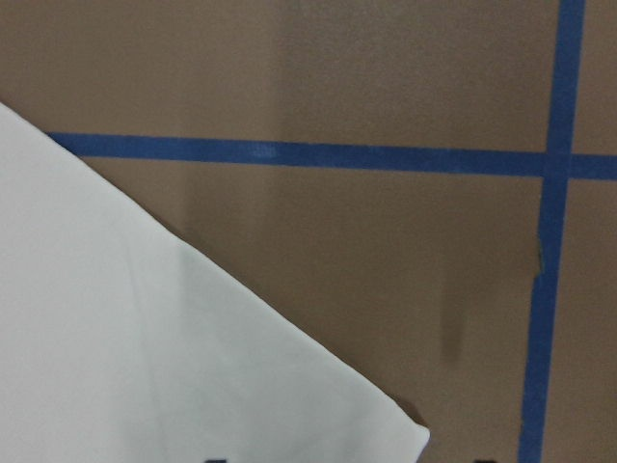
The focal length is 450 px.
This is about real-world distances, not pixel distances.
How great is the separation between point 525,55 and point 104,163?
185 mm

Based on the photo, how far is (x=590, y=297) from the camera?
0.186 metres

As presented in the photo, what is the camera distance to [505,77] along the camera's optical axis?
7.16 inches

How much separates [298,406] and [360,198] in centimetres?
9.6

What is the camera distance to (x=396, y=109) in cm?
18.6

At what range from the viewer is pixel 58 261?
0.203 m

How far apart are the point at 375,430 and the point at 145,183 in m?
0.149

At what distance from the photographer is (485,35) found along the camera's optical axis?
7.14 inches

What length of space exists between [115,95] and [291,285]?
114 mm

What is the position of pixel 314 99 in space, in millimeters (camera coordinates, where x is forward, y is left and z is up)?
(189, -2, 55)

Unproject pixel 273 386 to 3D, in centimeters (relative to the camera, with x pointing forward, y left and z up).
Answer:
(19.8, 1.6, -6.9)

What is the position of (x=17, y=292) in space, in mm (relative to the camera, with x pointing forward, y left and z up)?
(206, 135, -29)

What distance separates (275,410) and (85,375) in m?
0.090

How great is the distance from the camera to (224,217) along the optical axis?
196 millimetres

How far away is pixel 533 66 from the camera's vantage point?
181mm

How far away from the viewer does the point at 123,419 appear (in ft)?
0.674

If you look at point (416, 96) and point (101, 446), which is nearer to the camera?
point (416, 96)

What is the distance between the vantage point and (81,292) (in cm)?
20.3

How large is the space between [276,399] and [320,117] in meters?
0.125
